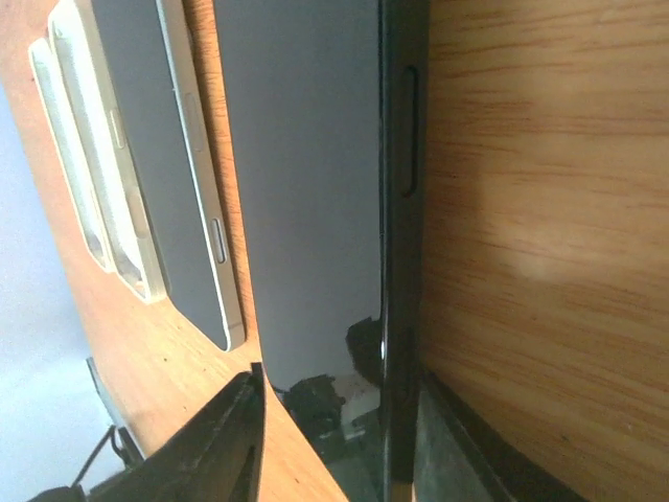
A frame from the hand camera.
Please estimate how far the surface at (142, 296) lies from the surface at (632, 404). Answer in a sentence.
The surface at (142, 296) and the surface at (632, 404) sit about 23.0 cm from each other.

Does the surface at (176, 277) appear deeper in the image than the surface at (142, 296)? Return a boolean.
false

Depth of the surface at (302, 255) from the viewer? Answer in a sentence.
The distance from the camera to the surface at (302, 255) is 9.5 cm.

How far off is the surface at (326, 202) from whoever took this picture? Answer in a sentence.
The distance from the camera to the surface at (326, 202) is 8.1 cm.

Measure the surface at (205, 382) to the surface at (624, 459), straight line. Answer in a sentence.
The surface at (205, 382) and the surface at (624, 459) sit about 20.8 cm from each other.

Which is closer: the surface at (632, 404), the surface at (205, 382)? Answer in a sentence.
For the surface at (632, 404) versus the surface at (205, 382), closer to the camera is the surface at (632, 404).

